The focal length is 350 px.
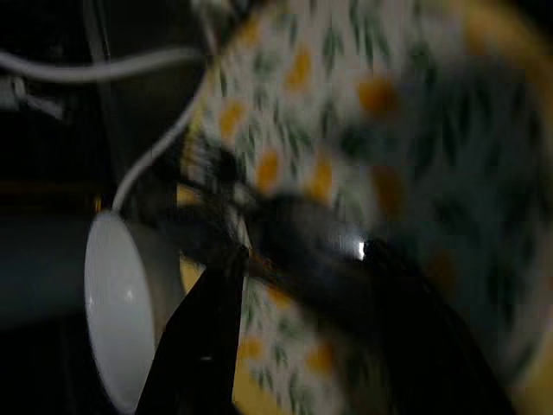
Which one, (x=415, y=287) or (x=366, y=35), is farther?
(x=366, y=35)

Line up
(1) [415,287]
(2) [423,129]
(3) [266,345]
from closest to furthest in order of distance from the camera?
(1) [415,287] → (2) [423,129] → (3) [266,345]

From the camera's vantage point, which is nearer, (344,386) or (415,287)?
(415,287)

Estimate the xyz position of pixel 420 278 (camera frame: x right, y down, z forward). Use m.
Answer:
(0.034, 0.017, 0.085)

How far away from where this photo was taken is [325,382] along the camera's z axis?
145mm

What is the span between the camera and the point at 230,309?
0.271ft

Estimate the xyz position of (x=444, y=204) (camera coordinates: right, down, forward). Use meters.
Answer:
(0.051, -0.001, 0.109)

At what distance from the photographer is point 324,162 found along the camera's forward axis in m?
0.171

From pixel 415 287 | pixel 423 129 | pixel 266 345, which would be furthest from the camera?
pixel 266 345

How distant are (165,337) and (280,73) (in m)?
0.133

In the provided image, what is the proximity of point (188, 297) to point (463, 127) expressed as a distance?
0.305 ft

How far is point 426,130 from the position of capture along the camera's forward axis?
116 mm

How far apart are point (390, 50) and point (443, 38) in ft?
0.064

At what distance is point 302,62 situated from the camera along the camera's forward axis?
158 millimetres

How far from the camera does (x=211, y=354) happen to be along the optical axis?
70 mm

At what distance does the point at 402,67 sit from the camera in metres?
0.122

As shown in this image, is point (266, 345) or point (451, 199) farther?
point (266, 345)

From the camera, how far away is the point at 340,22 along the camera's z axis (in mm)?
137

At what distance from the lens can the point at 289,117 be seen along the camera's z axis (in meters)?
0.165

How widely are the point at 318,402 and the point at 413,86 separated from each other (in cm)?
13.5

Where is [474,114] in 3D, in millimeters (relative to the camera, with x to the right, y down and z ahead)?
(58, -28, 104)

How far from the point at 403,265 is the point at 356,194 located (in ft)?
0.155

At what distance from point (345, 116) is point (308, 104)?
0.025 metres
